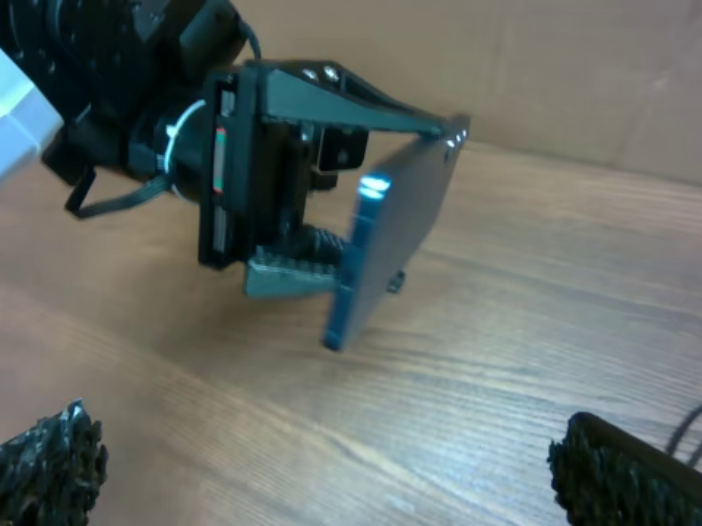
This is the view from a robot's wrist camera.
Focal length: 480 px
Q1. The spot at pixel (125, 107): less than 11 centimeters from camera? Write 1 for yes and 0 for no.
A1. 0

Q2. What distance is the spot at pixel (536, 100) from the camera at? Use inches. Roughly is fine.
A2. Roughly 20 inches.

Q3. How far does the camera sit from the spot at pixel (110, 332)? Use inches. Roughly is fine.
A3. 21 inches from the camera.

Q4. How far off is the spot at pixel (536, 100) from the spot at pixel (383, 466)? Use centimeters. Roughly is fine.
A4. 40 centimeters or so.

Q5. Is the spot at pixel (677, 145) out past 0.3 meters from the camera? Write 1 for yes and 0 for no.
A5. 1

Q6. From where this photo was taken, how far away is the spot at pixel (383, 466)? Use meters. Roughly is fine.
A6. 0.42 meters, roughly.

